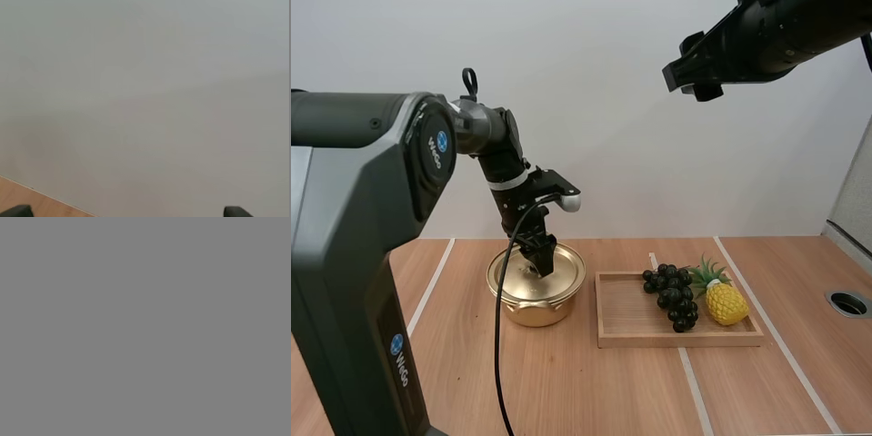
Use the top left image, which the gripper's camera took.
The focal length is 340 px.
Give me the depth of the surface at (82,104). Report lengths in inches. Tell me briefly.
The range from the camera to the surface at (82,104) is 18.3in.
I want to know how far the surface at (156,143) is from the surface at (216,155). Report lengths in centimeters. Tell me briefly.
The vector from the surface at (156,143) to the surface at (216,155) has a length of 8.3cm.
